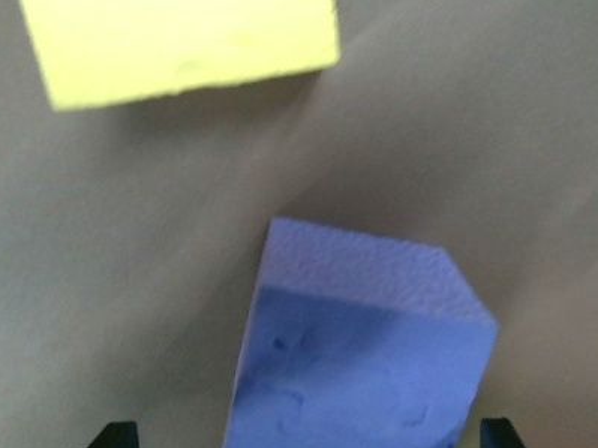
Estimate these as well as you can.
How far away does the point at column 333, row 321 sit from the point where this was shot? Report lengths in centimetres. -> 13.1 centimetres
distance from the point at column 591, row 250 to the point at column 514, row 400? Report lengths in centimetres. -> 6.2 centimetres
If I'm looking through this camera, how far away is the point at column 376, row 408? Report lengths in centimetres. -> 13.8 centimetres
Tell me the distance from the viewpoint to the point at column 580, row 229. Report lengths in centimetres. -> 18.9 centimetres
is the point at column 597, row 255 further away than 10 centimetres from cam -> yes
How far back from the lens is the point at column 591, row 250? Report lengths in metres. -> 0.191 metres
